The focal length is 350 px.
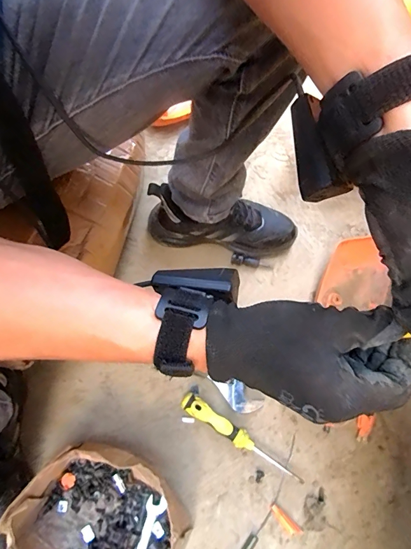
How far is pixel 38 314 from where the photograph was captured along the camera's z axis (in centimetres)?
22.4

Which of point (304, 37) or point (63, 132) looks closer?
point (304, 37)

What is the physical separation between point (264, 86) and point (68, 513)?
0.595m

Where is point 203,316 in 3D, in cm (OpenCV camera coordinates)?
(-0.1, 2.8, 23.5)

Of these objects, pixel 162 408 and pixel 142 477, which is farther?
pixel 162 408

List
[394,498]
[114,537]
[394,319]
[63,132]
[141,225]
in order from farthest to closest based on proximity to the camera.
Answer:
[141,225]
[394,498]
[114,537]
[63,132]
[394,319]

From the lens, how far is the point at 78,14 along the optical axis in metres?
0.292

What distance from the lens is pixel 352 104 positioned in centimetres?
19.1

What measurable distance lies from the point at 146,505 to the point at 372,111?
535mm

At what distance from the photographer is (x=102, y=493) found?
0.504 m

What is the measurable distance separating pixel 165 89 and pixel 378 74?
0.199 meters

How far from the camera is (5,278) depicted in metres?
0.227

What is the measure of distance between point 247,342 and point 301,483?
407mm

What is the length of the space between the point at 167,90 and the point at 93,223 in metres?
0.237

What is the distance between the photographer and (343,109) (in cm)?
19.5

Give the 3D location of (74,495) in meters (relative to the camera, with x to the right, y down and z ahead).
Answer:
(-0.185, 0.313, 0.501)

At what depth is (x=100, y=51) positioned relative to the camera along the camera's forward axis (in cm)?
29.9

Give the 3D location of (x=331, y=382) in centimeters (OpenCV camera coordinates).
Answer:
(7.6, 6.5, 21.4)

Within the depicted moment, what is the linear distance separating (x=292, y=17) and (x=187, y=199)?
35.2 cm

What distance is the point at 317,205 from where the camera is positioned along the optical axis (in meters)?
0.721

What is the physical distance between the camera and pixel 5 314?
0.723ft

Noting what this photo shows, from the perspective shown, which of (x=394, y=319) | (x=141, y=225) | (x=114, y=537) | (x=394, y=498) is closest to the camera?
(x=394, y=319)

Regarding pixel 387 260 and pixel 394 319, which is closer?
pixel 387 260
